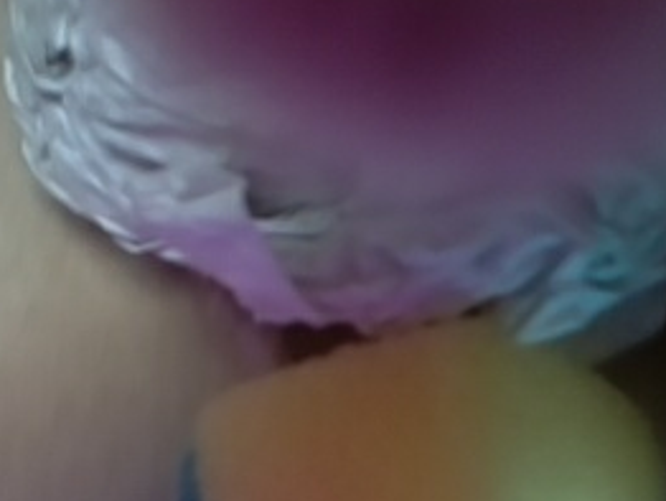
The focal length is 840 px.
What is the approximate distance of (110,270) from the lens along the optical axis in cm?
6.3

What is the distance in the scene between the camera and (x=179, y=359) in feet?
0.21

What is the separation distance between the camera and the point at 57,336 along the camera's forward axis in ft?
0.20

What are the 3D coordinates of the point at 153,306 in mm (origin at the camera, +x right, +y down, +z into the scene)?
(-14, 4, 64)

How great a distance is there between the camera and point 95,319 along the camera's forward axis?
0.06 meters

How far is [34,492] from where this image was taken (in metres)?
0.06

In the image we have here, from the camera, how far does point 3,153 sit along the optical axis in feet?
0.20

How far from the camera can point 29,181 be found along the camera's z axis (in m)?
0.06

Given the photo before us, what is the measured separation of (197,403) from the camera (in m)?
0.06

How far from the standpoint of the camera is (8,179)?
0.06 meters
